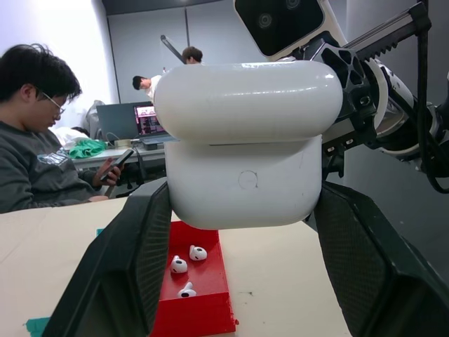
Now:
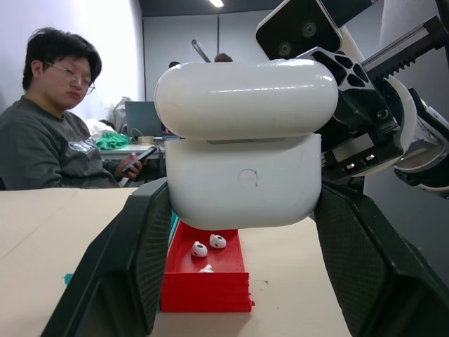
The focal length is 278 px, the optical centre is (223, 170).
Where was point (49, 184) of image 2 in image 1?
[19, 204]
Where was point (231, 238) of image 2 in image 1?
[211, 247]
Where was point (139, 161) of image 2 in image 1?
[117, 167]
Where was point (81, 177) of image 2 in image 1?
[55, 191]
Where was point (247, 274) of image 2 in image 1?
[227, 293]
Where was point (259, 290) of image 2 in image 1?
[244, 303]
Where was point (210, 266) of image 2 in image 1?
[190, 284]
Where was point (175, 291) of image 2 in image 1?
hidden
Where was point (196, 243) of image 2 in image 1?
[175, 258]
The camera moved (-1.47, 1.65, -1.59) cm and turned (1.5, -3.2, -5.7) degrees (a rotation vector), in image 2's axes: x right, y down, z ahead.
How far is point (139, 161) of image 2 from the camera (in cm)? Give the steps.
Match in image 1: (117, 167)
Lens distortion: small
With the camera's turn undone = (117, 167) rotated by (-1.5, 3.2, 5.7) degrees = (135, 165)
Parallax in x = 135 - 139 = -4 px, too small to triangulate
Estimated depth ≈ 108.8 cm
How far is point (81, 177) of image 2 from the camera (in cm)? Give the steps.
Match in image 1: (55, 191)
Lens distortion: small
With the camera's turn undone = (55, 191) rotated by (-1.5, 3.2, 5.7) degrees = (74, 182)
Parallax in x = 74 - 81 = -7 px, too small to triangulate
Estimated depth ≈ 89.0 cm
